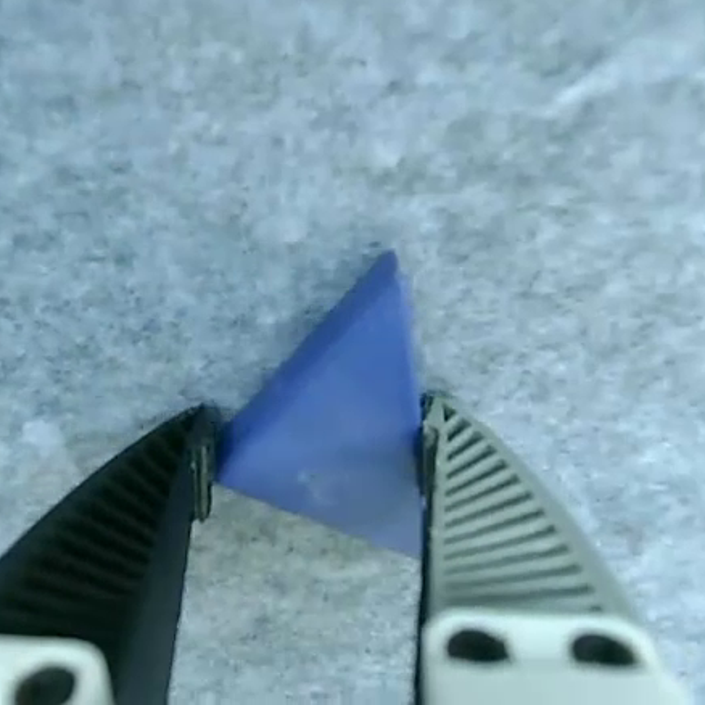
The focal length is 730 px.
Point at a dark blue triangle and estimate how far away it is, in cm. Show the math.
Location: (332, 417)
Edge pixels: (249, 402), (418, 404)
Size in pixels = √((418 − 249)² + (404 − 402)²) = 169 px
Actual size ≈ 2.6 cm
Depth = focal length × actual size / size in pixels = 730 × 2.6 / 169 = 11.2 cm
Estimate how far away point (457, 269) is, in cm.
10.2
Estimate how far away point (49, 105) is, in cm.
8.4
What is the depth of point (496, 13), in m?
0.080
